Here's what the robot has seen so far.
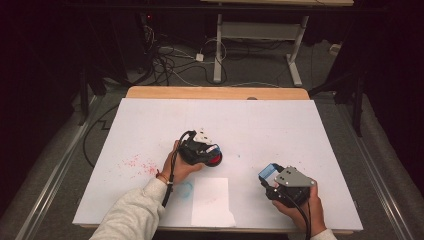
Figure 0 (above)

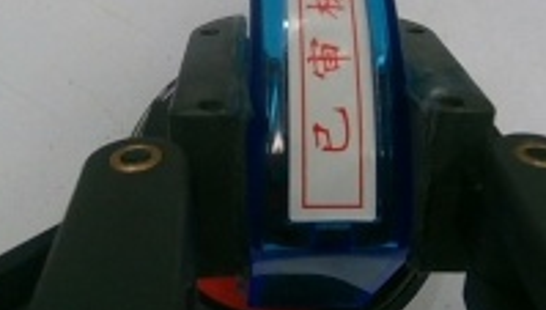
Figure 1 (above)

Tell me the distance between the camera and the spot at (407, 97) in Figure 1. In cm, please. About 8.9 centimetres.
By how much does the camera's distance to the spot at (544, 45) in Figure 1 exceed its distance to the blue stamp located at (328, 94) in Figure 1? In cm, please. About 6.1 centimetres.
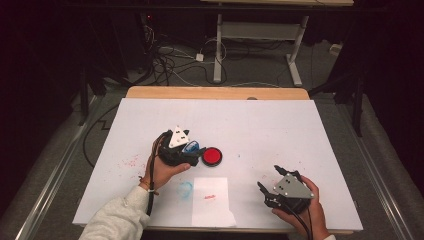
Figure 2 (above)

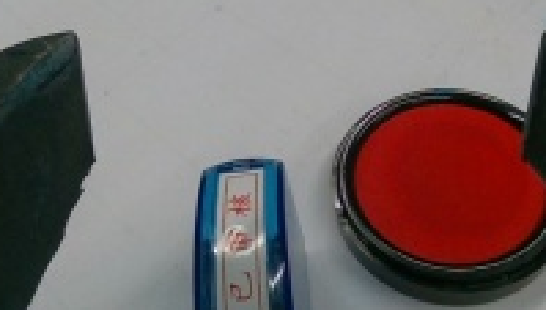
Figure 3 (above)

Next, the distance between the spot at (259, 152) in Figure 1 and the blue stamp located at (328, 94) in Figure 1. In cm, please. About 1.4 centimetres.
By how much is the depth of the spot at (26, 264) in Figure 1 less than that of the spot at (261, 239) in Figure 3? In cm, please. 4.9 centimetres.
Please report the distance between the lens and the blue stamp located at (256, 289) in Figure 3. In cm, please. About 11.7 centimetres.
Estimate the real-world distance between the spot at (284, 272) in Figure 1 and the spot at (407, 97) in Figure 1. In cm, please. About 3.3 centimetres.
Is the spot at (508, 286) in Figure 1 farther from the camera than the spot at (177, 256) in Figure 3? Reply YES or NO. NO.
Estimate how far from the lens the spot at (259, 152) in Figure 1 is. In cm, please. About 8.9 centimetres.
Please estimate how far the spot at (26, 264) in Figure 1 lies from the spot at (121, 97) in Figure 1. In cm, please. About 7.8 centimetres.
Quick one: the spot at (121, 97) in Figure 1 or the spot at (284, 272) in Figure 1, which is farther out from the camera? The spot at (121, 97) in Figure 1.
